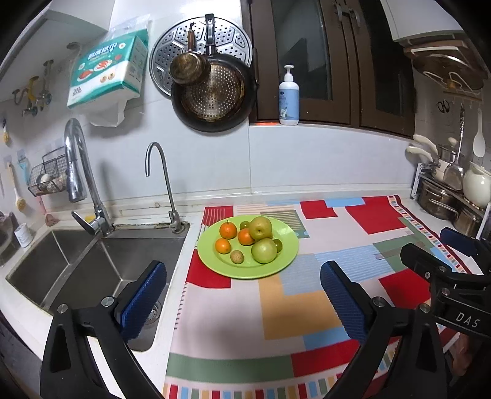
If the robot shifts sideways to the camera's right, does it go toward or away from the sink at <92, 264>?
away from
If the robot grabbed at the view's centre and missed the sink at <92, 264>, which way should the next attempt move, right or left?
left
